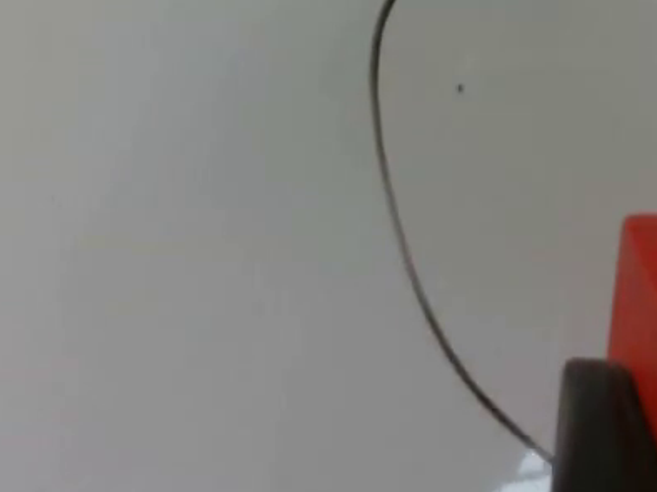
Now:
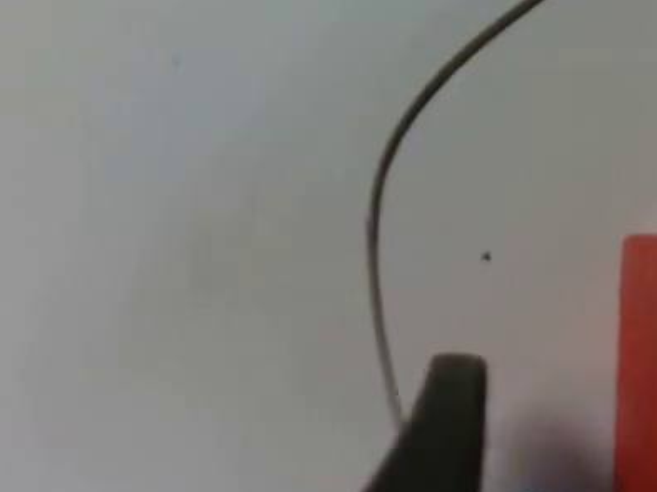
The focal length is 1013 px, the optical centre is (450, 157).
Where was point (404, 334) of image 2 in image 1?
[399, 145]
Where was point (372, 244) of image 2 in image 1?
[375, 76]
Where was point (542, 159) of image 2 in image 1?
[504, 11]
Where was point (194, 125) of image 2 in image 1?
out of view
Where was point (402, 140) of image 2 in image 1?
out of view
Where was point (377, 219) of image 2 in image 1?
[379, 57]
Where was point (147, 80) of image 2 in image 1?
out of view
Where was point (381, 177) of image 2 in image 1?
[381, 24]
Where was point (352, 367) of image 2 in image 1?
[359, 170]
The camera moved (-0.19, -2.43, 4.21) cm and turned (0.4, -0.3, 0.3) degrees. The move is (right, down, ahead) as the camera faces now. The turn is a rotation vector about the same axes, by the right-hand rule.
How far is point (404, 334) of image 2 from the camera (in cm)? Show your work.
In image 1: (399, 145)
Lens distortion: small
Corrected for the turn = (399, 145) rotated by (-0.4, 0.3, -0.3) degrees = (404, 152)
Parallax in y = 152 - 334 = -182 px
Pixels from centre = 152 - 157 = -5 px
Depth = (focal length * move down - pixels from centre * move ahead) / parallax = (1013 * (-2.43) - (-5) * 4.21) / (-182) = (-2461.59 - (-21.05)) / (-182) = -2440.54 / (-182) = 13.4 cm
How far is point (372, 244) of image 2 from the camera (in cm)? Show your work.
In image 1: (375, 76)
Lens distortion: small
Corrected for the turn = (375, 76) rotated by (-0.4, 0.3, -0.3) degrees = (380, 84)
Parallax in y = 84 - 244 = -160 px
Pixels from centre = 84 - 157 = -73 px
Depth = (focal length * move down - pixels from centre * move ahead) / parallax = (1013 * (-2.43) - (-73) * 4.21) / (-160) = (-2461.59 - (-307.33)) / (-160) = -2154.26 / (-160) = 13.5 cm
